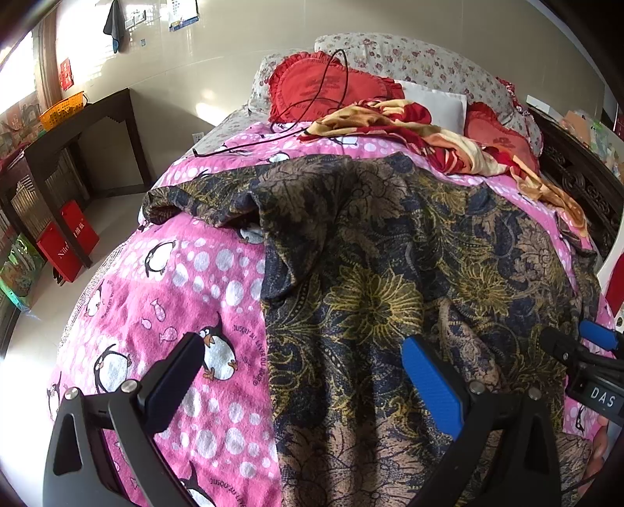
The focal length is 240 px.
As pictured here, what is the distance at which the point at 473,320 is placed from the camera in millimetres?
196

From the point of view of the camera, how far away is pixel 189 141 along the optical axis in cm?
122.8

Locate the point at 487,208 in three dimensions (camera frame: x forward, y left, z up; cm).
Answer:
(24.7, -25.5, 8.0)

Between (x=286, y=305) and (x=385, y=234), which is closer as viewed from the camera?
(x=286, y=305)

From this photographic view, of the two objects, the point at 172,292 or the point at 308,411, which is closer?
the point at 308,411

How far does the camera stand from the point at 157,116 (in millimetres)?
1080

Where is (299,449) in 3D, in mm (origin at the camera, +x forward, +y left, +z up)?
(122, 1, -119)

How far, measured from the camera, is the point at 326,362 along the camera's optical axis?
169 millimetres

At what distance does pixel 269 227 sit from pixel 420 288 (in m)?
0.14

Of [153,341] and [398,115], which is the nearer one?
[153,341]

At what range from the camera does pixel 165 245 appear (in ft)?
0.80

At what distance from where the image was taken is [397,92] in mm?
568

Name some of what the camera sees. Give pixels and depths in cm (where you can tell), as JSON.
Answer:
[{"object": "black cable", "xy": [319, 89]}, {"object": "pink penguin blanket", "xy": [164, 296], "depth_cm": 20.2}, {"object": "orange basket", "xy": [62, 109]}, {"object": "bed", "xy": [218, 390], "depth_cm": 16.5}, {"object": "dark side table", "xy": [78, 129]}]

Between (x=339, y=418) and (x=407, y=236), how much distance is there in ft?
0.60

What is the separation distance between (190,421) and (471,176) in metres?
0.51

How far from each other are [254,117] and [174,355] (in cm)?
85.6

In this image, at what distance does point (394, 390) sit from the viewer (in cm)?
15.2

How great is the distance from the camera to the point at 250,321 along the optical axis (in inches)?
8.05
